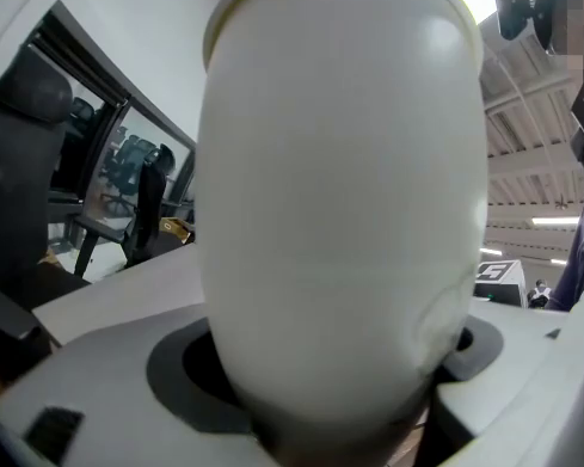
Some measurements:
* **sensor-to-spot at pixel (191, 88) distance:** 114.6 cm
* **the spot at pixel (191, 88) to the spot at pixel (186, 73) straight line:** 17.1 cm
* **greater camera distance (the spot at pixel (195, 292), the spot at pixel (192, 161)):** the spot at pixel (192, 161)
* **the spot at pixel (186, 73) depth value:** 97.7 cm
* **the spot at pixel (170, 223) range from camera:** 228.0 cm
